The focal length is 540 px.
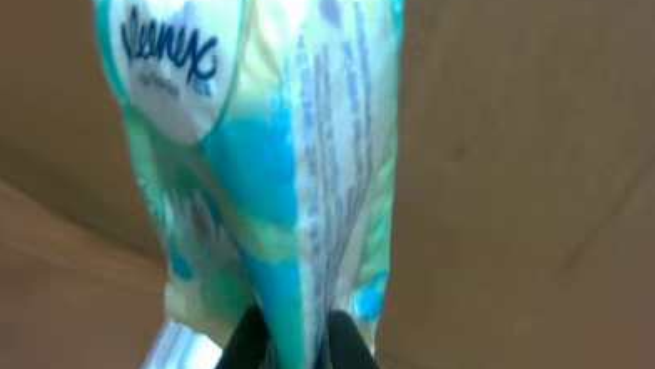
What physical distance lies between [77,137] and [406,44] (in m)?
0.31

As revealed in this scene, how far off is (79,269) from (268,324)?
17.81 inches

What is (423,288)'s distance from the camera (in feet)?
1.41

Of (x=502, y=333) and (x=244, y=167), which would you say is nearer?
(x=244, y=167)

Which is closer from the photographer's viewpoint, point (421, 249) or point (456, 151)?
point (456, 151)

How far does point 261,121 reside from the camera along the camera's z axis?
2.80 inches

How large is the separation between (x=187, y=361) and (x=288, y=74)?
0.34m

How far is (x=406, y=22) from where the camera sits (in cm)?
29.7

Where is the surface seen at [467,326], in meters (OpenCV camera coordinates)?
(0.110, 0.111, 0.441)

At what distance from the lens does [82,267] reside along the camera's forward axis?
1.579 ft

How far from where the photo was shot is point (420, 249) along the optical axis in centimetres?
40.4

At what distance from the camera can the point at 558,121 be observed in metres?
0.31

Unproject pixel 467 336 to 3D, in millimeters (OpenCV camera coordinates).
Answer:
(112, 121, 448)

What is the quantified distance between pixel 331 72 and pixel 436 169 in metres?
0.29

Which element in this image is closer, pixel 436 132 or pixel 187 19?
pixel 187 19

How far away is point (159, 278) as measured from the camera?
1.613ft

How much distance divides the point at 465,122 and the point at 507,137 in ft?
0.09

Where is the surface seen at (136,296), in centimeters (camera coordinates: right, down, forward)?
(-16.6, 9.6, 47.3)

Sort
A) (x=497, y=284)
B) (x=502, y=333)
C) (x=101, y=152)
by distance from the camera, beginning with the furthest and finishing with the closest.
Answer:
(x=101, y=152) → (x=502, y=333) → (x=497, y=284)

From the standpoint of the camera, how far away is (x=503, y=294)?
1.332 ft

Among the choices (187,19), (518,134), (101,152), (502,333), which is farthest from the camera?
(101,152)

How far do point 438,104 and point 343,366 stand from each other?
26.8cm

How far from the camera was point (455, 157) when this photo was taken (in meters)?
0.34
